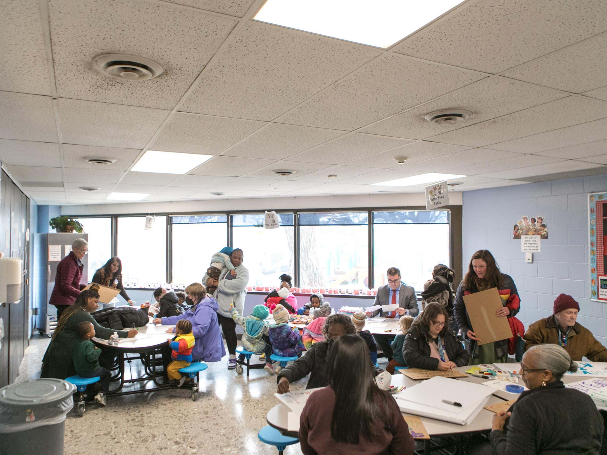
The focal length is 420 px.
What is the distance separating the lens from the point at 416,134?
295 centimetres

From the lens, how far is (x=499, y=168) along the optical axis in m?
4.43

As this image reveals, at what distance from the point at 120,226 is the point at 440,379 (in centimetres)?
805

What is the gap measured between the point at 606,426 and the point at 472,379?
72 cm

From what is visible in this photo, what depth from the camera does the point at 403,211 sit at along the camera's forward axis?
23.3 ft

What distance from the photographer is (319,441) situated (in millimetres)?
1649

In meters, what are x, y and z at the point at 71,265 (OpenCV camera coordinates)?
(-3.00, 0.49, 5.38)

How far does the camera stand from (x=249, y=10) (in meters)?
1.30

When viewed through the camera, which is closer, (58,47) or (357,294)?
(58,47)

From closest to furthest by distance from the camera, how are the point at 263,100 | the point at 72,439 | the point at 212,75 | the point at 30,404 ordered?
1. the point at 212,75
2. the point at 263,100
3. the point at 30,404
4. the point at 72,439

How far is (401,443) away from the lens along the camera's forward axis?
166cm

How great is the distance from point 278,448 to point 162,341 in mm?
2240

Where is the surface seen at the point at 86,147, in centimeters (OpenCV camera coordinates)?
(-171, -63, 327)

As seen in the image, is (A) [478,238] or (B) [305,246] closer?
(A) [478,238]

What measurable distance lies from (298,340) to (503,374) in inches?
103

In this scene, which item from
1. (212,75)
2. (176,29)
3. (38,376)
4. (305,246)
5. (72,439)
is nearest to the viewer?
(176,29)

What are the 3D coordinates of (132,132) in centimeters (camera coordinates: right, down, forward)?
(-116, -65, 284)

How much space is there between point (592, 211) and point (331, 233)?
154 inches

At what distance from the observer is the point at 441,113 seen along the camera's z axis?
2.44 metres

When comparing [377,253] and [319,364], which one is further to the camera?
[377,253]

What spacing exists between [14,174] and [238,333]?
4.34 metres

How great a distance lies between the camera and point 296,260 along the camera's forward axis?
7687 millimetres

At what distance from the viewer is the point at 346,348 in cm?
169
